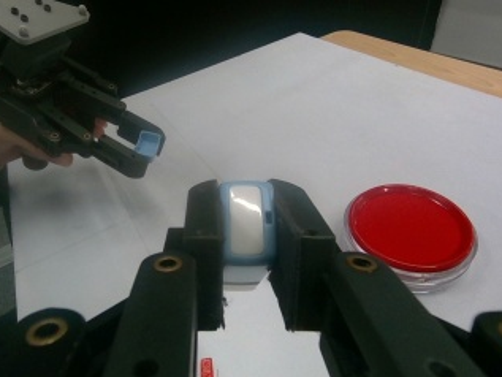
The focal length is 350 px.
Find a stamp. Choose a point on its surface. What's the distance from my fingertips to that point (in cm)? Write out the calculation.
Where the fingertips would meet: at (240, 209), depth ~ 11.2 cm
Stamp: at (243, 227), depth ~ 8.9 cm
Ahead = object depth - fingertip depth = 8.9 - 11.2 = -2.3 cm
Right of the fingertips ~ -0.1 cm
Down from the fingertips ~ 0.3 cm
Total distance = sqrt(ahead**2 + right**2 + down**2) = sqrt((-2.3)**2 + (-0.1)**2 + 0.3**2) = 2.3 cm
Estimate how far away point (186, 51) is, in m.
0.58
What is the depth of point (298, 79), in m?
0.46
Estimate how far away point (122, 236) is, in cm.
30.1
